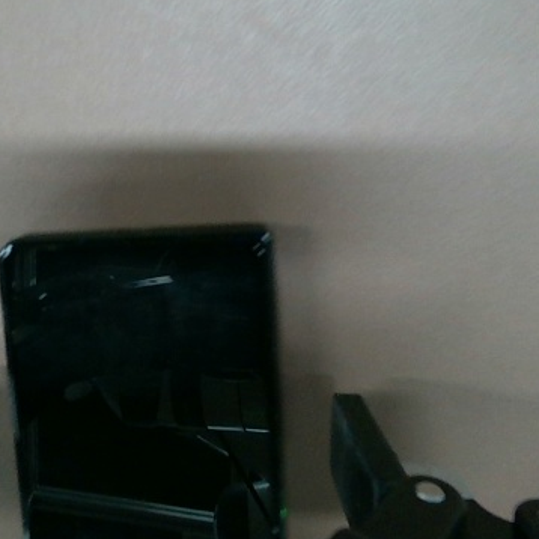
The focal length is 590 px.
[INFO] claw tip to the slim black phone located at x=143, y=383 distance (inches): 0.8
